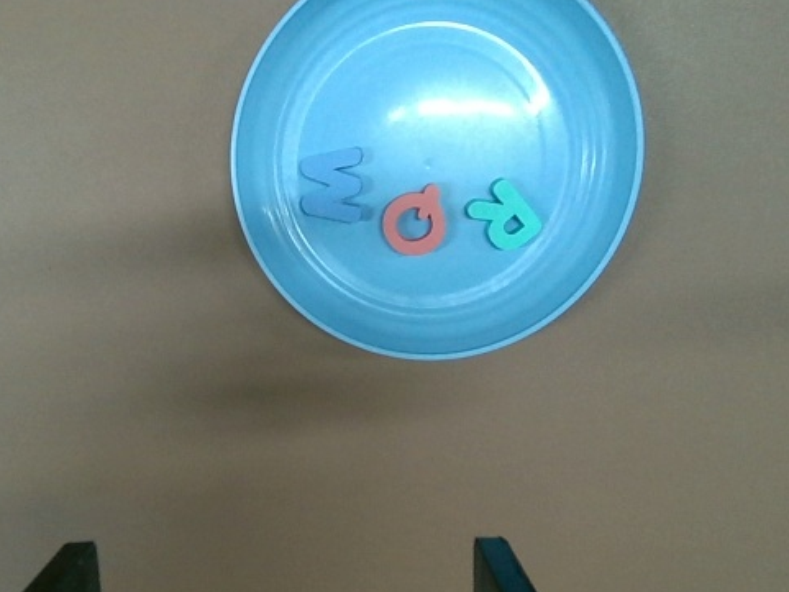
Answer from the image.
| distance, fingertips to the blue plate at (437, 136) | 227 mm |
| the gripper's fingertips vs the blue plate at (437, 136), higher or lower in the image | lower |
